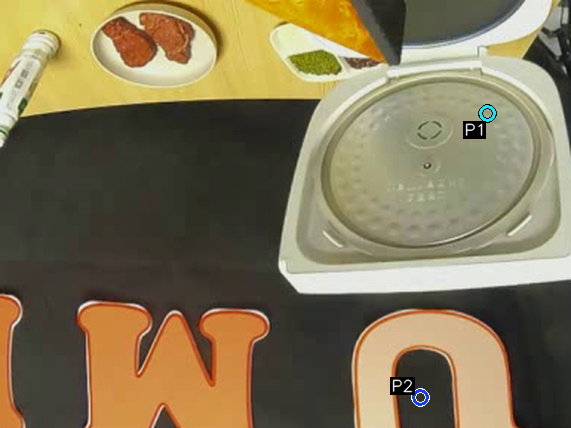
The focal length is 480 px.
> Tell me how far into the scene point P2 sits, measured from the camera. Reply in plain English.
It's roughly 71.2 centimeters from the lens.
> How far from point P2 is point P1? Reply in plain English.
Looks like 55.8 centimeters.
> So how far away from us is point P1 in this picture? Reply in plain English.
Close to 38.3 centimeters.
